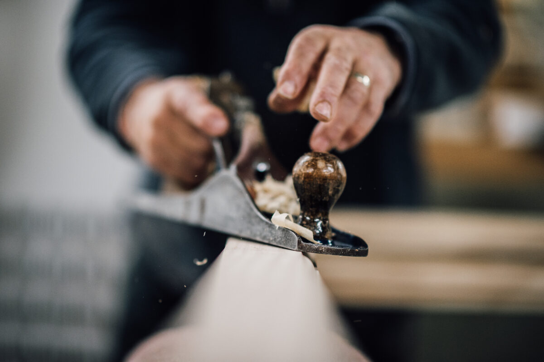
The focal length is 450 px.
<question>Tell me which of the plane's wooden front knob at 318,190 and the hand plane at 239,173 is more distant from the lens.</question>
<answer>the hand plane</answer>
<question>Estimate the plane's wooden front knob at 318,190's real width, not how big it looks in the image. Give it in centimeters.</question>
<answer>3.3 centimeters</answer>
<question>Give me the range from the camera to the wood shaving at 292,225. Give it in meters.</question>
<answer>0.295 meters</answer>
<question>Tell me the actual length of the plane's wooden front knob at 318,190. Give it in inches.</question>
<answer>2.3 inches</answer>
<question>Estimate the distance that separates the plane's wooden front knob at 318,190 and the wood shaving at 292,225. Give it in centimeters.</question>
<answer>3.0 centimeters</answer>
